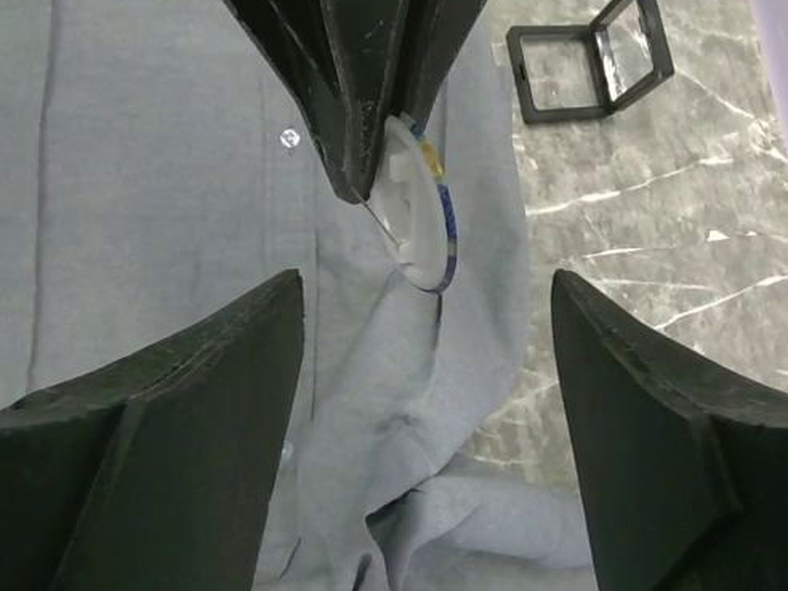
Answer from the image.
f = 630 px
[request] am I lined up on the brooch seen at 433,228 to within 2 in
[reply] Yes.
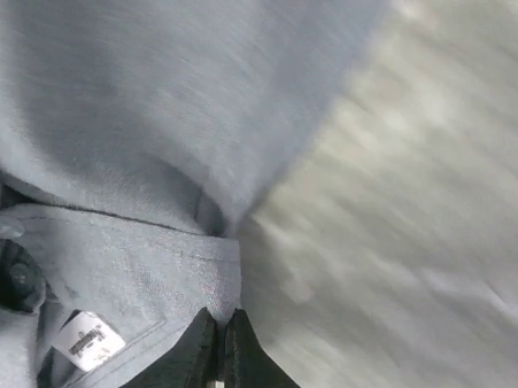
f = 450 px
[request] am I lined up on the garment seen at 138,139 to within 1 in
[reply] No.
